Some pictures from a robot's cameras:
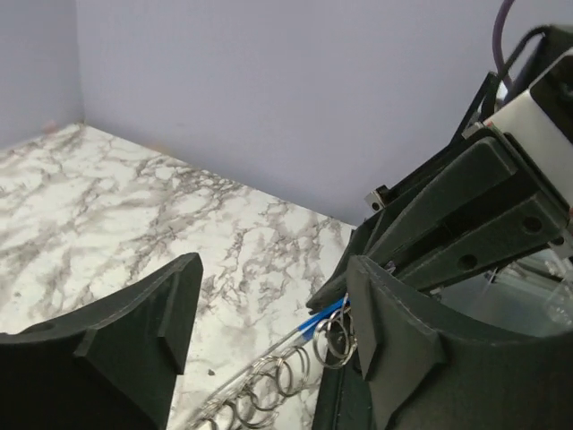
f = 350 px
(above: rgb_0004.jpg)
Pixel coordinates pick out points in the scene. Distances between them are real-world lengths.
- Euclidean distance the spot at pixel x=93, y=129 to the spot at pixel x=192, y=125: 0.250 m
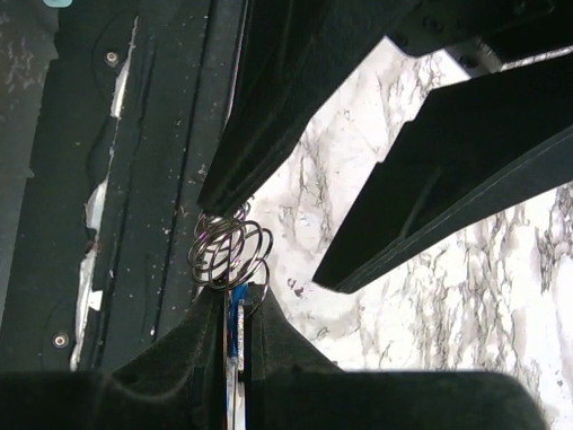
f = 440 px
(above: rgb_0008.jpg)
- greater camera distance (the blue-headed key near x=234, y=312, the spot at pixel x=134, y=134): the spot at pixel x=134, y=134
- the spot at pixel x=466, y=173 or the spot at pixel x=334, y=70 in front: the spot at pixel x=334, y=70
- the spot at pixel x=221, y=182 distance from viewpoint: 0.109 m
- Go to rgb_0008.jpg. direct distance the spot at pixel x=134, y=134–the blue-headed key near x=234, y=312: 0.303 m
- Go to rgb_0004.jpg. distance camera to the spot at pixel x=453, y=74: 0.631 m
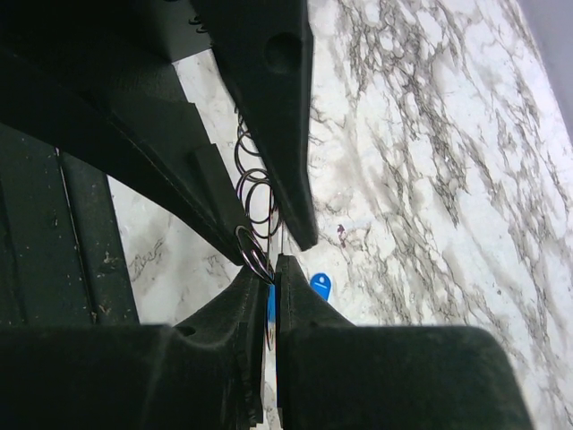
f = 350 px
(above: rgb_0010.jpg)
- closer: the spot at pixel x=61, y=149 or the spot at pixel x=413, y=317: the spot at pixel x=61, y=149
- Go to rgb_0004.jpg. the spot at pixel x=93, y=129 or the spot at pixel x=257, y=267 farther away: the spot at pixel x=93, y=129
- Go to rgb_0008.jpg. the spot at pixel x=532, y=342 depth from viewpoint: 0.492 m
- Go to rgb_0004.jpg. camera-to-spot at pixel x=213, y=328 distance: 0.497 m
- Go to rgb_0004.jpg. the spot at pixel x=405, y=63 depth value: 0.641 m
